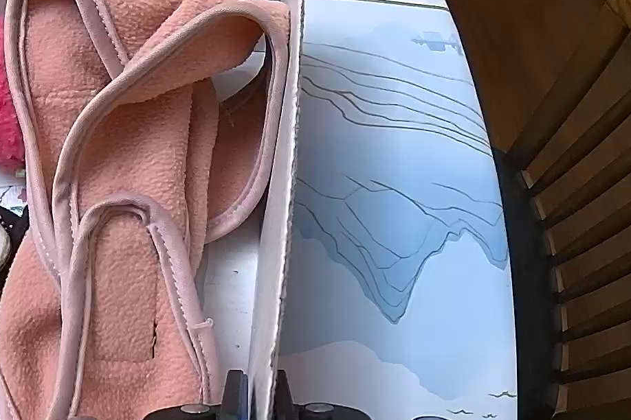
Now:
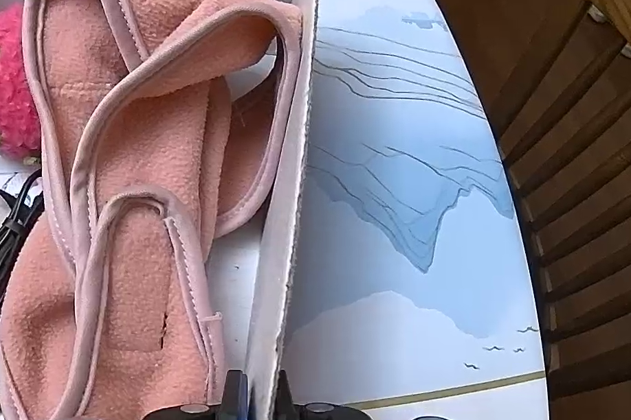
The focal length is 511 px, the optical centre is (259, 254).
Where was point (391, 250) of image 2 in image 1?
[360, 296]
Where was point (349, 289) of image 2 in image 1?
[308, 335]
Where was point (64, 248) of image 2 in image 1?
moved
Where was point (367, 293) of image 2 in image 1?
[327, 341]
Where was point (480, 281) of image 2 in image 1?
[456, 337]
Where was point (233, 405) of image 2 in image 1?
on the gripper
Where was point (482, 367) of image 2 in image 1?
out of view
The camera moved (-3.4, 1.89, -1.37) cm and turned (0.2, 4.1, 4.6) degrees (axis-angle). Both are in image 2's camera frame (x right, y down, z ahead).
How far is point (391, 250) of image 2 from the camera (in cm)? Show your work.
Same point in image 1: (360, 296)
Lens distortion: small
Corrected for the turn = (360, 296) rotated by (-0.2, -4.1, -4.6) degrees = (326, 291)
Disparity in x = 326 - 391 = -65 px
Pixels from centre = 326 - 259 = 67 px
Depth = (focal length * move right - pixels from centre * move ahead) / disparity = (511 * (-3.4) - 67 * (-1.37)) / (-65) = (-1737.4 - (-91.79)) / (-65) = -1645.61 / (-65) = 25.3 cm
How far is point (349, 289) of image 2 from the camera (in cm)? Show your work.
Same point in image 1: (308, 335)
Lens distortion: small
Corrected for the turn = (308, 335) rotated by (-0.2, -4.1, -4.6) degrees = (278, 334)
Disparity in x = 278 - 349 = -71 px
Pixels from centre = 278 - 259 = 19 px
Depth = (focal length * move right - pixels from centre * move ahead) / disparity = (511 * (-3.4) - 19 * (-1.37)) / (-71) = (-1737.4 - (-26.03)) / (-71) = -1711.37 / (-71) = 24.1 cm
